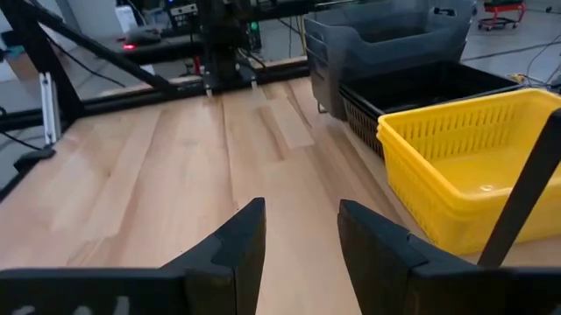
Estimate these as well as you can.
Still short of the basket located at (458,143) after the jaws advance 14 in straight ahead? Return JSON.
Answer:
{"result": false}
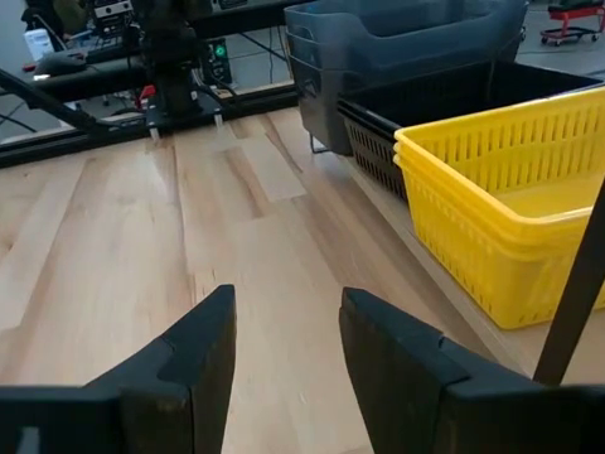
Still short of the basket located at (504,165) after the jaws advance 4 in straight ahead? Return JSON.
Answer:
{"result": true}
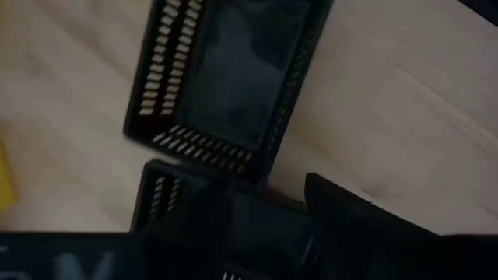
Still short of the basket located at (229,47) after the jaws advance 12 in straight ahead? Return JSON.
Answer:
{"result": false}
